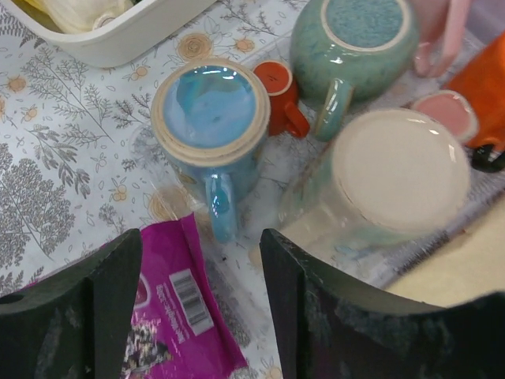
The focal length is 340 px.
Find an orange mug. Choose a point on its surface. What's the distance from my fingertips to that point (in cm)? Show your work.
Where the fingertips would meet: pixel (200, 235), depth ≈ 14.9 cm
Orange mug: pixel (289, 121), depth ≈ 32.9 cm
Ahead = object depth − fingertip depth = 32.9 − 14.9 = 18.0 cm
Right of the fingertips ≈ 8.4 cm
Down from the fingertips ≈ -8.7 cm
Straight-line distance = √(ahead² + right² + down²) = √(18.0² + 8.4² + (-8.7)²) = 21.7 cm
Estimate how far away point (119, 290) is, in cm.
11.1
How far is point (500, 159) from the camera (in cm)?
28.0
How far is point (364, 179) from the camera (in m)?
0.187
